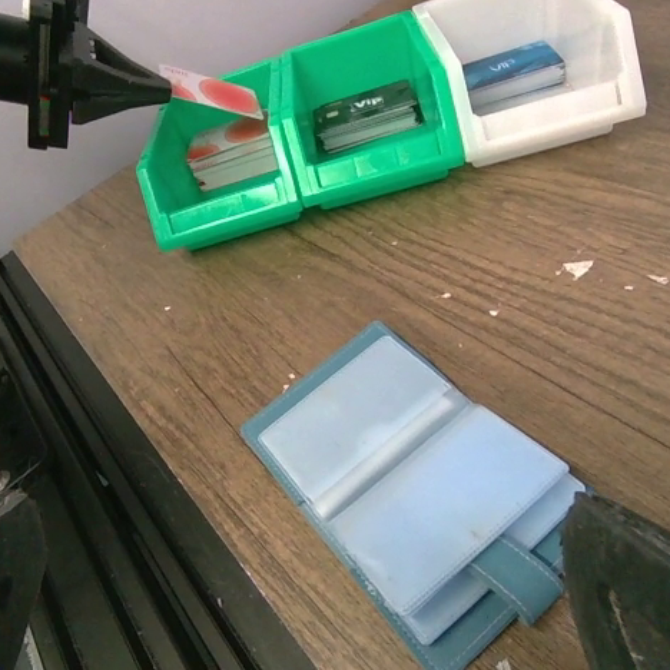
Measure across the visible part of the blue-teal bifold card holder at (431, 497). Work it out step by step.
True span ≈ 16.2 cm
Edges: (331, 358), (536, 618)
Span in pixels = √((536 − 331)² + (618 − 358)²) = 331 px
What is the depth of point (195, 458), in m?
0.33
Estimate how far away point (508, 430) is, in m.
0.26
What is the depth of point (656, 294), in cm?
30.4
